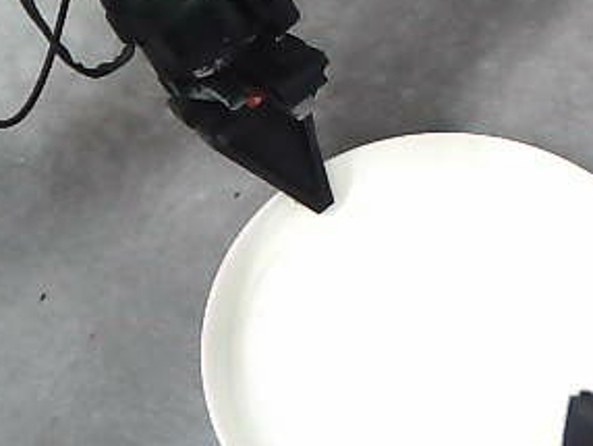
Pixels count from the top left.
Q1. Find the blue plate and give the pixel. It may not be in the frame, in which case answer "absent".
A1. absent

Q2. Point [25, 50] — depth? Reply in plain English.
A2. About 605 millimeters from the camera.

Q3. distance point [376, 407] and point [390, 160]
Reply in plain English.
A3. approx 123 millimeters

